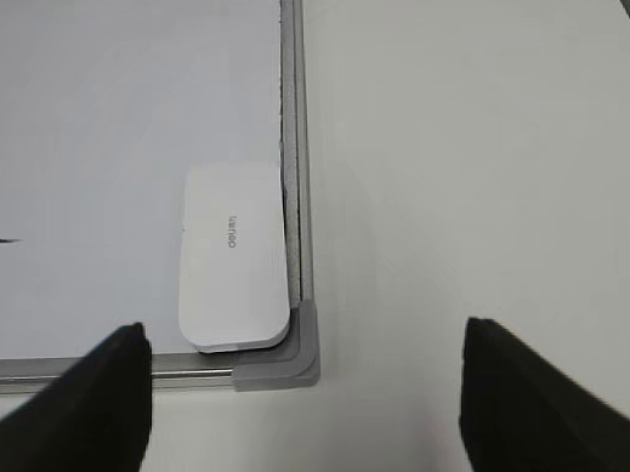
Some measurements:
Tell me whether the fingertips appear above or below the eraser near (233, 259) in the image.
The fingertips appear below the eraser near (233, 259) in the image.
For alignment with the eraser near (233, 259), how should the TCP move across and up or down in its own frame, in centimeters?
The in-plane displacement from the gripper axis to the eraser near (233, 259) amounts to 3.4 cm left and 6.6 cm down.
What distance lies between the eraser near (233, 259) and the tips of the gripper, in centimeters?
Distance from the claw tips to the eraser near (233, 259) is estimated at 19.3 cm.
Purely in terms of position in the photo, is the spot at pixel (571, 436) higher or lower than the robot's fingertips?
The spot at pixel (571, 436) is lower in the photo.
